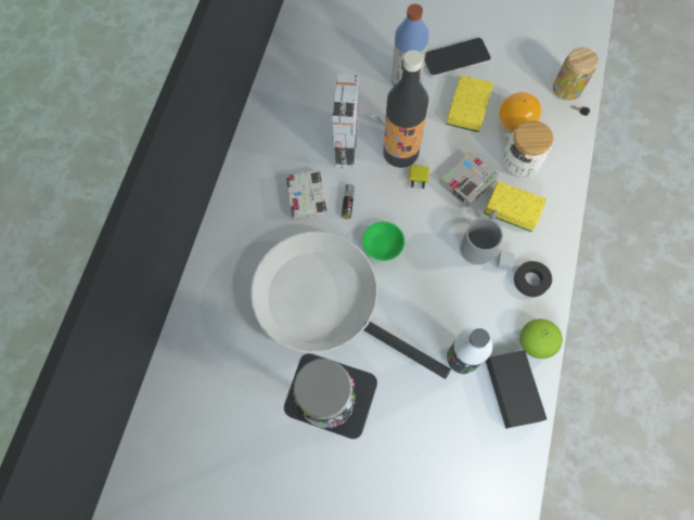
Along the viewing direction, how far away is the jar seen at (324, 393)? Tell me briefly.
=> About 29.5 inches from the camera.
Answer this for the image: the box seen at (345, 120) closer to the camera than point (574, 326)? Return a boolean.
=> True
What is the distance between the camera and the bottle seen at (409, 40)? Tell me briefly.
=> About 46.7 inches.
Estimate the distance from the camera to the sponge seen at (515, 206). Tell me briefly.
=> The sponge seen at (515, 206) sits about 47.1 inches away.
